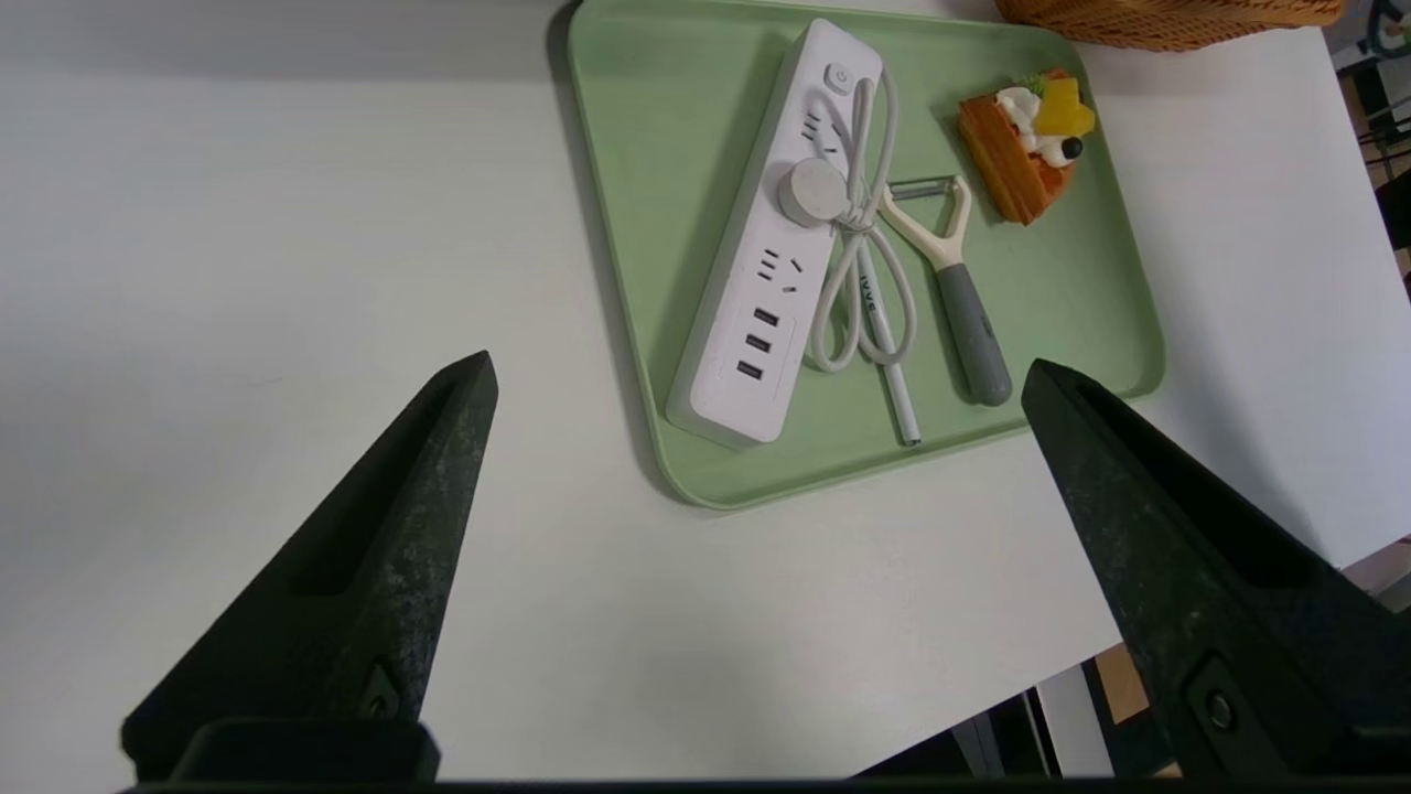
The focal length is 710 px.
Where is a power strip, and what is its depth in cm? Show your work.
Pixel: (736, 373)
Edge pixels: (728, 218), (832, 250)
Span in pixels = √((832 − 728)² + (250 − 218)²) = 109 px
Real span ≈ 5.4 cm
Depth = focal length × real span / span in pixels = 710 × 5.4 / 109 = 35.2 cm
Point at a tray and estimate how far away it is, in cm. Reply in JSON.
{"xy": [674, 62], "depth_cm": 37.6}
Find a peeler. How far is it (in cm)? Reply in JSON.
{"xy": [972, 332], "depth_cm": 40.4}
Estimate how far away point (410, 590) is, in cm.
8.7
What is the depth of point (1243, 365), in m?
0.537
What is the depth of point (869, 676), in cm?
35.9
